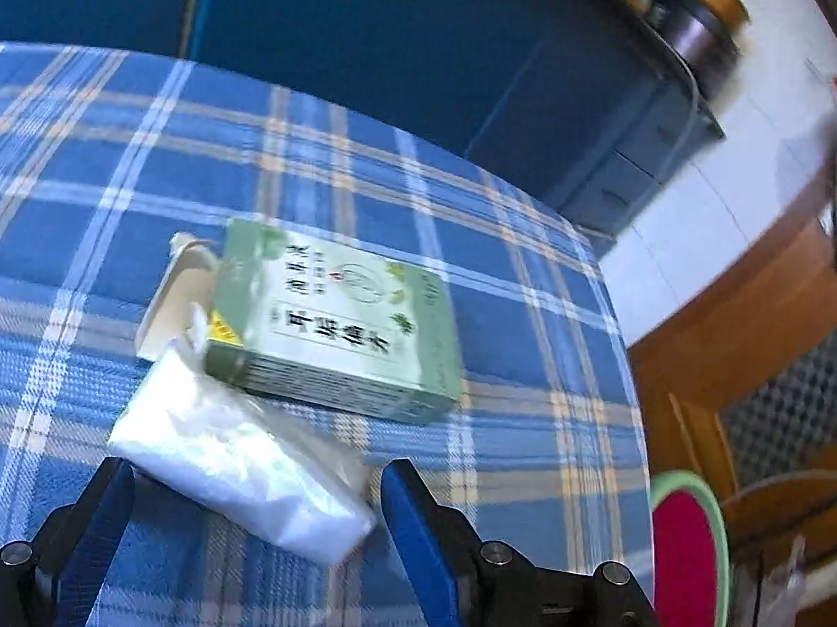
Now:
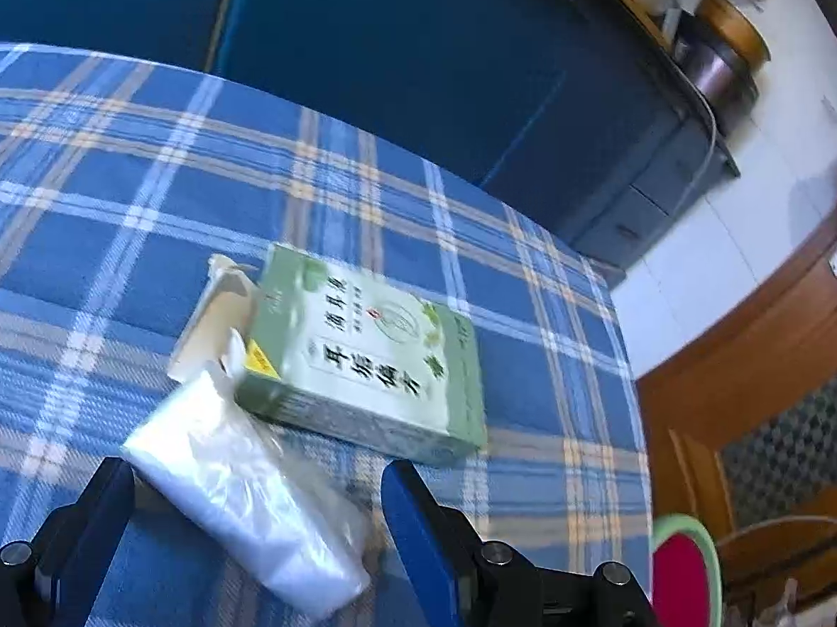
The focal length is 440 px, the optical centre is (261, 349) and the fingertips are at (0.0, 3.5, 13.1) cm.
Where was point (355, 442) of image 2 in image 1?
[331, 405]
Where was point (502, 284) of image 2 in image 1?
[481, 244]
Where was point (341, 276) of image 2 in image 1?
[302, 243]
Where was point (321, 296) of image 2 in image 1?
[281, 263]
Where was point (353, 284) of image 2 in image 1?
[315, 248]
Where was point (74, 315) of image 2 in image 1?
[55, 293]
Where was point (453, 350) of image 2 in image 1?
[421, 306]
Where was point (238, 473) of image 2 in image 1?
[225, 440]
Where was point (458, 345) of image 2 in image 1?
[425, 301]
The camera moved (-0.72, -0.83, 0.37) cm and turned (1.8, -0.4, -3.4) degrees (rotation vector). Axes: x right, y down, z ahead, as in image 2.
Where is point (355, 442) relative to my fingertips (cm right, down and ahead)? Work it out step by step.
Same point in image 1: (331, 405)
Lens distortion: small
Corrected for the turn = (331, 405) rotated by (-1.8, 0.4, 3.4) degrees = (331, 423)
Parallax in x = 331 - 355 = -24 px
Pixels from centre = 331 - 261 = 70 px
Depth = (focal length × move right - pixels from centre × move ahead) / parallax = (440 × (-0.72) - 70 × 0.37) / (-24) = (-316.8 - 25.9) / (-24) = -342.7 / (-24) = 14.3 cm
Right of the camera = (x - centre x) × depth / focal length = (355 - 261) × 14.3 / 440 = 3.1 cm
Down from the camera = (y - centre y) × depth / focal length = (442 - 349) × 14.3 / 440 = 3.0 cm
From the fingertips = (right, down, depth) - fingertips = (3.1, 3.0, 14.3) - (0.0, 3.5, 13.1) = (3.1, -0.5, 1.2) cm
Between the fingers? maybe
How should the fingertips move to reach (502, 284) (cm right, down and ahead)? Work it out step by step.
Same point in image 1: (481, 244)
Lens distortion: too large to triangulate
Depth ≈ 21.7 cm
Right of the camera ≈ 13.5 cm
Down from the camera ≈ -3.6 cm
From the fingertips = (right, down, depth) - fingertips = (13.5, -3.6, 21.7) - (0.0, 3.5, 13.1) = (13.5, -7.1, 8.6) cm
Between the fingers? no
